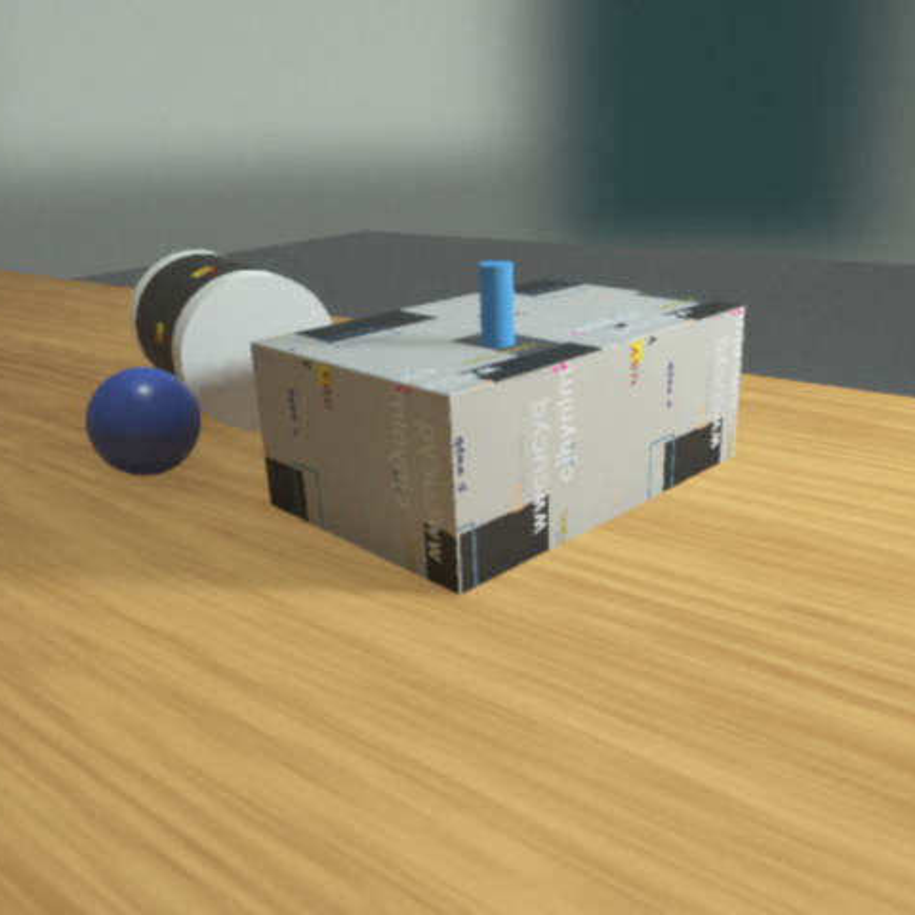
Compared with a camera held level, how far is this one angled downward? 21 degrees.
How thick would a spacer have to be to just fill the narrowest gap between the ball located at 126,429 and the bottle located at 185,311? 1.1 centimeters.
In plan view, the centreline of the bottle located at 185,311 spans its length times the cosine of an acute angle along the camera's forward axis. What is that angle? 29 degrees.
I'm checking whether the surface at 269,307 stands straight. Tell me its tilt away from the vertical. 0 degrees.
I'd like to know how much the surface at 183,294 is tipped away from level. 42 degrees.
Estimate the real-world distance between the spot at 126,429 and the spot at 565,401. 16.9 centimeters.
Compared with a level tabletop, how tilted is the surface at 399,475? 90 degrees.
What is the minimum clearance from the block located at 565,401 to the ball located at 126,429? 4.6 centimeters.
